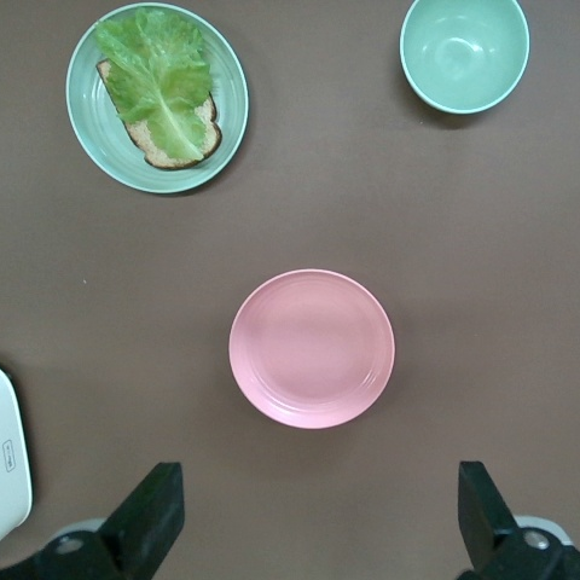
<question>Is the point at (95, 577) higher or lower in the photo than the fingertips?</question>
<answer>lower</answer>
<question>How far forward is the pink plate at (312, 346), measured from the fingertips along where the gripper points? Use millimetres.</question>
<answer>419 millimetres</answer>
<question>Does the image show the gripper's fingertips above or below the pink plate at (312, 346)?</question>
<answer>below</answer>
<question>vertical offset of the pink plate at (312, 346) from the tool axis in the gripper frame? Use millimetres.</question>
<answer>38 millimetres down</answer>
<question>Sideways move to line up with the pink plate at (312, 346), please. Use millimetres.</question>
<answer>40 millimetres left</answer>
